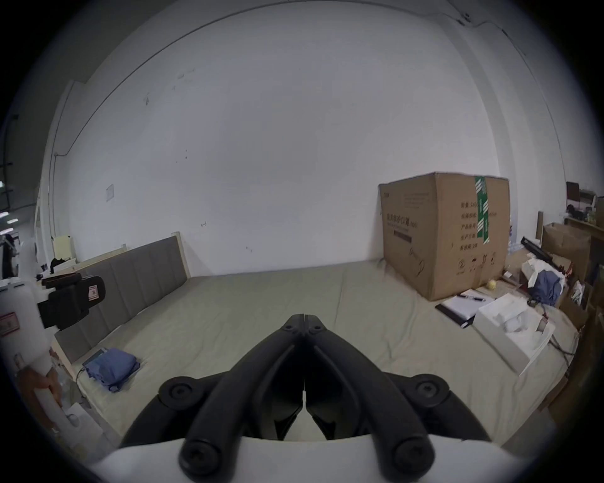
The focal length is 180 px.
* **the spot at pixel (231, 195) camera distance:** 113 centimetres
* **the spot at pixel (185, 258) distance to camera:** 125 centimetres
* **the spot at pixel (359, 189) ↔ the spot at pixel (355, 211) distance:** 15 centimetres
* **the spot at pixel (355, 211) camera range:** 110 centimetres
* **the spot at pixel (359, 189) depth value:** 107 centimetres
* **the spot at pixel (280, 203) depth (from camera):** 113 centimetres
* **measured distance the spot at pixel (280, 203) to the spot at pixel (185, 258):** 90 centimetres
